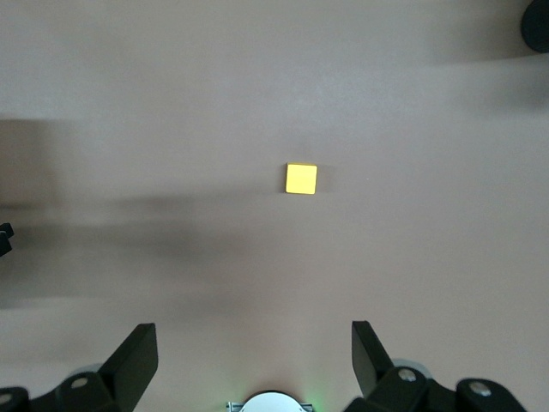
please estimate depth for the surface at [457, 175]
(in centimetres)
Around 61.2 centimetres.

What's the depth to the surface at [236, 132]? (in centimetres)
Roughly 60.2 centimetres.

Which object, the surface at [318, 304] or the surface at [151, 371], has more distance to the camera?
The more distant is the surface at [318, 304].

Tell me the distance between the surface at [326, 319] and the surface at [457, 175]. (in centimetres)
approx 37.7 centimetres

Depth-wise, how much farther is the surface at [326, 319] than the surface at [212, 25]? (in centimetres)
Looks like 11.2 centimetres.

distance from camera to the surface at [256, 224]? (in centimetres)
I'd say 63.7 centimetres.

